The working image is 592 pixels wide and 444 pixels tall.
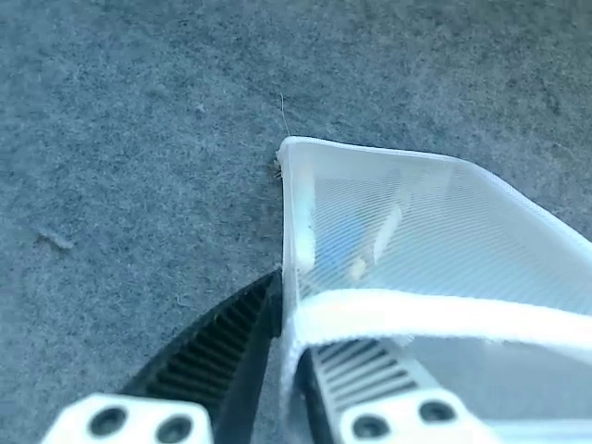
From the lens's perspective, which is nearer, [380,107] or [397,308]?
[397,308]

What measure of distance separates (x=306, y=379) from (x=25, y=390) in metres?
0.28

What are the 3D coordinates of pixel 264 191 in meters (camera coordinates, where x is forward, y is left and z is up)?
(0.292, 0.023, 0.022)

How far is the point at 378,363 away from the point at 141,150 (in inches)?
9.92

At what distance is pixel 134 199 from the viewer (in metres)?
0.29

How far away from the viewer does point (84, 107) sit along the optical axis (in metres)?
0.29

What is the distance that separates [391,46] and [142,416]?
285 mm

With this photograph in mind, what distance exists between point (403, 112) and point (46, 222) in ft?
0.85

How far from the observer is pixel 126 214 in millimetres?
293

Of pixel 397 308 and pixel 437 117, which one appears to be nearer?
pixel 397 308

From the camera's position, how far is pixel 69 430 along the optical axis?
0.07 m

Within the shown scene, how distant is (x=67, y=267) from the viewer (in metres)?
0.29

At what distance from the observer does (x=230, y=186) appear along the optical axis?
0.29m

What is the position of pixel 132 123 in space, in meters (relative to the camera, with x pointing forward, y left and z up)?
(0.294, 0.115, 0.070)

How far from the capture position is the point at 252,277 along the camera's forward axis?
0.29m

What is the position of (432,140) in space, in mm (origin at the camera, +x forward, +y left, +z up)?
(292, -94, 58)

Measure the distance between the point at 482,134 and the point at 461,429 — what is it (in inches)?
10.29

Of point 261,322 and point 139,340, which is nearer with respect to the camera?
point 261,322

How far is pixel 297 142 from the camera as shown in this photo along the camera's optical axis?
26.7 centimetres

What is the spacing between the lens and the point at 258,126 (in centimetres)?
29.3

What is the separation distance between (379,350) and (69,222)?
26.7 cm
